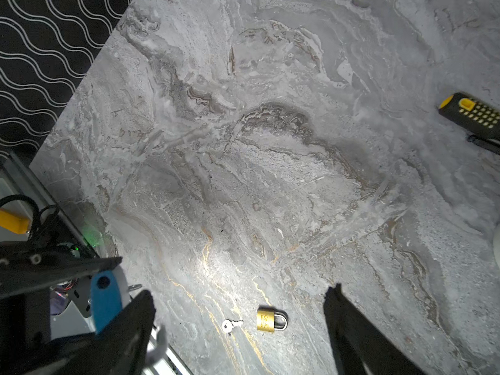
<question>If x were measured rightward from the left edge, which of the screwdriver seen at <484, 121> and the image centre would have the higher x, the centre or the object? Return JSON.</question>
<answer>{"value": "the object"}</answer>
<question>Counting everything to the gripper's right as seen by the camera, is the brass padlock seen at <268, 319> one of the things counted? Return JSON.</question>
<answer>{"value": "yes"}</answer>
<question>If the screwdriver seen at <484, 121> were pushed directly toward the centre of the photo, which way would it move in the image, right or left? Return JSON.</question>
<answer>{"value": "left"}</answer>
